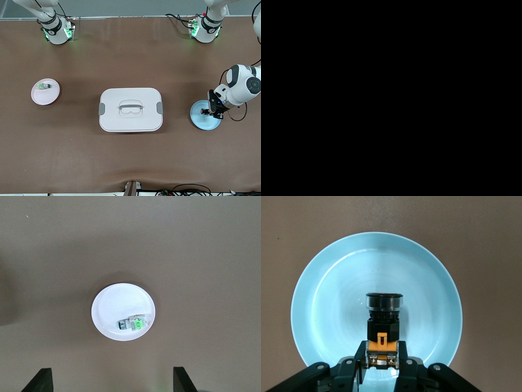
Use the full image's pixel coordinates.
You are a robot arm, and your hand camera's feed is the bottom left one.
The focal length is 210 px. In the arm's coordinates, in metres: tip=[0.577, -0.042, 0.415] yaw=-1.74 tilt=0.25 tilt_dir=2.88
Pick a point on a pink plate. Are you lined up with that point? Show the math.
Pink plate: at (109, 307)
Going straight down, the gripper lands at: (124, 263)
Offset right in the image ≈ -0.046 m
Offset up in the image ≈ -0.125 m
Image right, in the arm's axes = (cos(yaw), sin(yaw)) = (cos(-1.74), sin(-1.74)) = (-0.168, -0.986)
Image up, in the arm's axes = (-sin(yaw), cos(yaw)) = (0.986, -0.168)
Move = offset right × image right + offset up × image up = -0.046 × (-0.168, -0.986) + (-0.125) × (0.986, -0.168) = (-0.116, 0.066) m
Target = tip + move = (0.577, -0.042) + (-0.116, 0.066) = (0.461, 0.024) m
Length of the move = √((-0.116)² + 0.066²) = 0.133 m
Lined up (within 0.02 m)? 0.133 ≥ 0.02, so no
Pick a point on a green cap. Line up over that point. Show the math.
Green cap: at (132, 323)
Going straight down, the gripper lands at: (124, 263)
Offset right in the image ≈ 0.021 m
Offset up in the image ≈ -0.171 m
Image right, in the arm's axes = (cos(yaw), sin(yaw)) = (cos(-1.74), sin(-1.74)) = (-0.168, -0.986)
Image up, in the arm's axes = (-sin(yaw), cos(yaw)) = (0.986, -0.168)
Move = offset right × image right + offset up × image up = 0.021 × (-0.168, -0.986) + (-0.171) × (0.986, -0.168) = (-0.172, 0.008) m
Target = tip + move = (0.577, -0.042) + (-0.172, 0.008) = (0.405, -0.034) m
Length of the move = √((-0.172)² + 0.008²) = 0.172 m
Lined up to begin with (within 0.02 m)? 0.172 ≥ 0.02, so no
